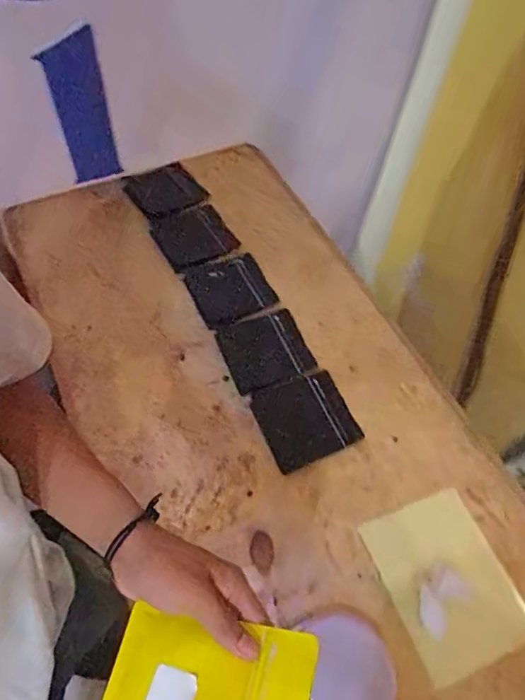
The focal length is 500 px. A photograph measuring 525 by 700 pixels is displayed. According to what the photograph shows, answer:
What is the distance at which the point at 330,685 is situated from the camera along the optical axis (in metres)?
0.593

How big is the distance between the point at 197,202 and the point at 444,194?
2.039ft

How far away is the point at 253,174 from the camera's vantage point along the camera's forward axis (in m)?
1.118

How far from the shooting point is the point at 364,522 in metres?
0.725

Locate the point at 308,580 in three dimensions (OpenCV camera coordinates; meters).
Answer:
(0.064, 0.319, 0.686)

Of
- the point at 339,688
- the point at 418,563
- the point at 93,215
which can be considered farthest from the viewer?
the point at 93,215

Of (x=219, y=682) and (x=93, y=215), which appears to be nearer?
(x=219, y=682)

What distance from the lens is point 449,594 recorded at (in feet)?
2.156

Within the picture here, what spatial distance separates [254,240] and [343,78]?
36.9cm

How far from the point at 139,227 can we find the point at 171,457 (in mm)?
485

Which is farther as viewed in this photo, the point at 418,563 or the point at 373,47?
the point at 373,47

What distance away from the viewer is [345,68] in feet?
3.199

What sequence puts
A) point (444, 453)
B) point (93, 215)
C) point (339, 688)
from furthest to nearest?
point (93, 215)
point (444, 453)
point (339, 688)

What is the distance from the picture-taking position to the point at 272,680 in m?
0.330

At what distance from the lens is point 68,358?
2.810ft

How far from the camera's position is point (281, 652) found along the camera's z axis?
33.8 cm

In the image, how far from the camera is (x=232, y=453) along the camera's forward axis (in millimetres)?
754

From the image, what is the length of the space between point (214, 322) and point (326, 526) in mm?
395

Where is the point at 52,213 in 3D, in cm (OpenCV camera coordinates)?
(-41.5, -27.1, 98.1)

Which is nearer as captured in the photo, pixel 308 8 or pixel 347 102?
pixel 308 8

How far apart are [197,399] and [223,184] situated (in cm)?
53.4

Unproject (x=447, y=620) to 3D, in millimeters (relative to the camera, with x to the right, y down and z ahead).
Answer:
(240, 352, 643)

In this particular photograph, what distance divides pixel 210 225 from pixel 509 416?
0.901m
